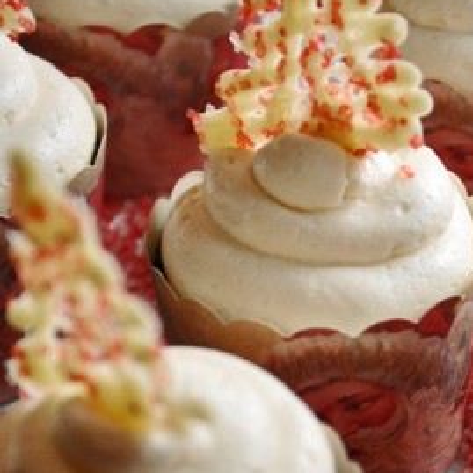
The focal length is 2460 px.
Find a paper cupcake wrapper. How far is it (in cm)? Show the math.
Position in the image: (361, 371)
Edges: (157, 294), (463, 410)
Span in the image = sqrt((463 - 157)**2 + (410 - 294)**2) = 327 px
Physical span ~ 6.8 cm
Distance = focal length * physical span / span in the image = 2460 * 6.8 / 327 = 51.2 cm
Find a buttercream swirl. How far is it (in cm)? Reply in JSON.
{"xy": [320, 245], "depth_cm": 49.9}
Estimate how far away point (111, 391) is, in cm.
42.9
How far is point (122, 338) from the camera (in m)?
0.424
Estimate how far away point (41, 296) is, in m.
0.424
